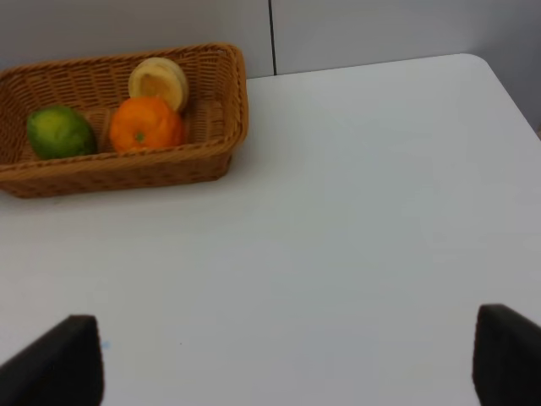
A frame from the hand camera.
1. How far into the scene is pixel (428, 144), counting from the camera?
approximately 54.3 cm
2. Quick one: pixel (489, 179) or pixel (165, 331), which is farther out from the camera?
pixel (489, 179)
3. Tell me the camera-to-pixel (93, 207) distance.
approximately 52.6 cm
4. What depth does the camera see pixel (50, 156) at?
approximately 51.1 cm
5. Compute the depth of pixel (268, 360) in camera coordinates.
approximately 39.3 cm
